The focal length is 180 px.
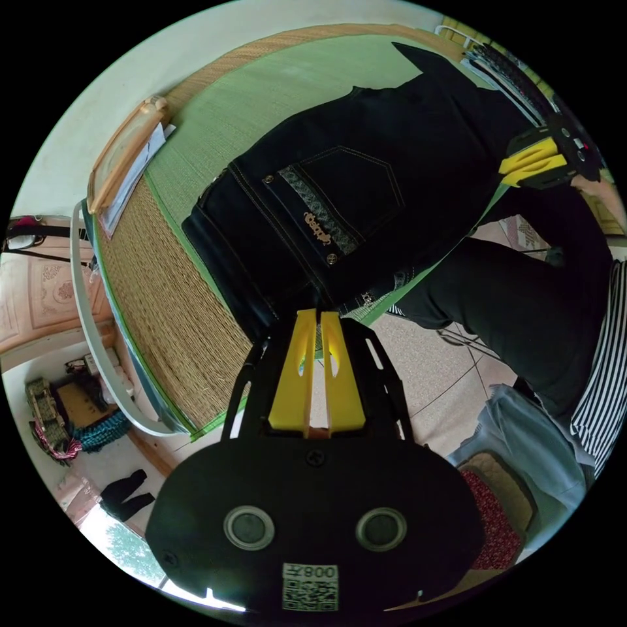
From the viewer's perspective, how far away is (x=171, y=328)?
339 millimetres

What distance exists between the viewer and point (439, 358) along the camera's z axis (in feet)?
3.173

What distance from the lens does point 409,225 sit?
0.772ft

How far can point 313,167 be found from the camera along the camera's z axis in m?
0.232

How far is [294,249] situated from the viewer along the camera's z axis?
0.845 feet

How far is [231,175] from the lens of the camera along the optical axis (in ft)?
0.738

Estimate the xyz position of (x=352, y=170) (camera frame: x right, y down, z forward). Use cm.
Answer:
(5.7, -23.5, 23.0)

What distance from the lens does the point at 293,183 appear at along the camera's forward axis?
0.778ft

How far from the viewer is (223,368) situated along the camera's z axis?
0.334 meters

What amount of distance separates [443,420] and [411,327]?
2.587ft

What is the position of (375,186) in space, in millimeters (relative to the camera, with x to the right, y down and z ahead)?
(93, -207, 231)

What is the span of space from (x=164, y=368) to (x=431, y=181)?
0.676 meters

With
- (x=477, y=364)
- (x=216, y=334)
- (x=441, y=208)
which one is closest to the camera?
(x=441, y=208)

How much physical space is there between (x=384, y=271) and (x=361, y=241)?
0.179 ft

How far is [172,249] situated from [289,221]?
287 millimetres

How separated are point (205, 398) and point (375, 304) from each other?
40.4 centimetres

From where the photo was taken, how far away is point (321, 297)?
264mm

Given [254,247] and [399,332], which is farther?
[399,332]

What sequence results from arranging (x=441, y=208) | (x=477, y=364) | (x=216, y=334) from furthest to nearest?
(x=477, y=364)
(x=216, y=334)
(x=441, y=208)

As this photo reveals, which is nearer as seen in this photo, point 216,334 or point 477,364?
point 216,334

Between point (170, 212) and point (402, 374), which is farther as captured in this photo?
point (402, 374)

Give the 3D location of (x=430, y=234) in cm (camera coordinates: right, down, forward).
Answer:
(17.7, -13.3, 23.3)

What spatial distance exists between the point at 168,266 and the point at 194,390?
0.943 feet
